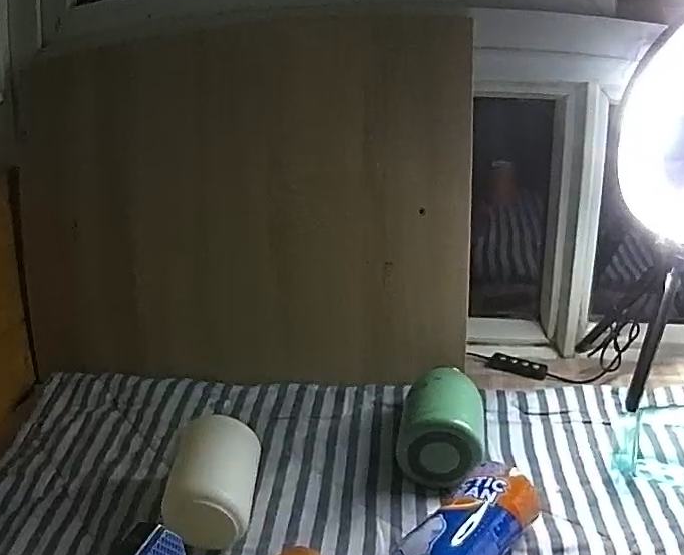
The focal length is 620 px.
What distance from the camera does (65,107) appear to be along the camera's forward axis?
689 mm

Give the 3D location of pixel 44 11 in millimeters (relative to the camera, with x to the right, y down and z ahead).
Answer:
(-396, -352, 688)

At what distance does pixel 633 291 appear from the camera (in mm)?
689

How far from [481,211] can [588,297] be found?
0.564 feet

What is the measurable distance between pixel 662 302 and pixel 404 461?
345 mm

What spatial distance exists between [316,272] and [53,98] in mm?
403

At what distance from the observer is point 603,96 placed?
2.061 ft

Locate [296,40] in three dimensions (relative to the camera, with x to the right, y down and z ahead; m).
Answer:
(-0.055, -0.254, 0.628)

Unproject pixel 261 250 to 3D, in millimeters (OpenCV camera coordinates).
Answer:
(-89, -30, 676)

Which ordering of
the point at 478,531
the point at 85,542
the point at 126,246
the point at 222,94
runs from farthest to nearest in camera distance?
the point at 126,246
the point at 222,94
the point at 85,542
the point at 478,531

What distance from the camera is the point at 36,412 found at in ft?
2.17

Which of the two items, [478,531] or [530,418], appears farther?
[530,418]

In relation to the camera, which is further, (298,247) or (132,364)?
(132,364)

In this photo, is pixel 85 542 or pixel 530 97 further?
pixel 530 97

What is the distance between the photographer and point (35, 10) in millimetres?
678

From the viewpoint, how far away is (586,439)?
0.56 m

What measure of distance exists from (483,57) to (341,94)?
0.16 meters

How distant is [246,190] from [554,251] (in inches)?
14.72

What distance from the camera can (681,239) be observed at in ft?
1.98

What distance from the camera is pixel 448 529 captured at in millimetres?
391

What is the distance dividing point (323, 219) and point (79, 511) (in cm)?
38.4

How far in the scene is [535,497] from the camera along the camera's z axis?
0.43 m

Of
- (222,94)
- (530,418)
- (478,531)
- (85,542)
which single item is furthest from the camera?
(222,94)
